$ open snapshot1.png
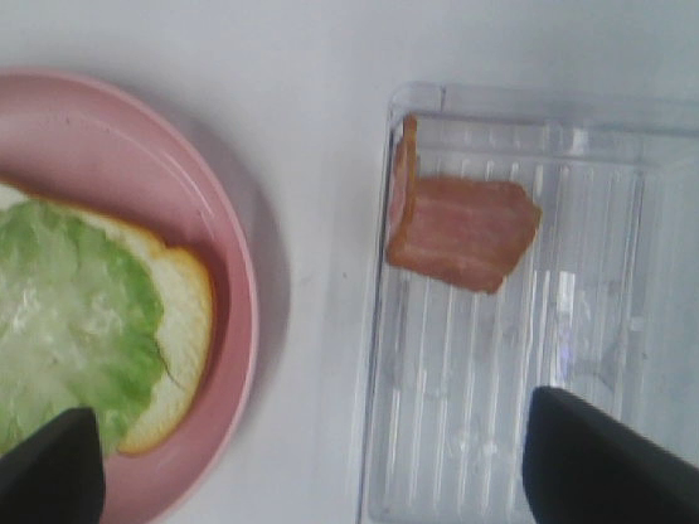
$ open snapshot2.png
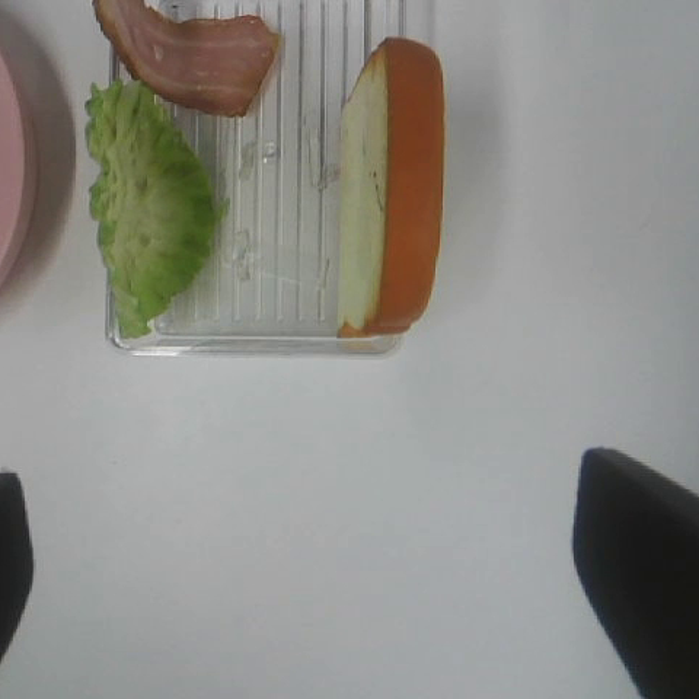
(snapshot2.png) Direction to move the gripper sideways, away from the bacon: right.
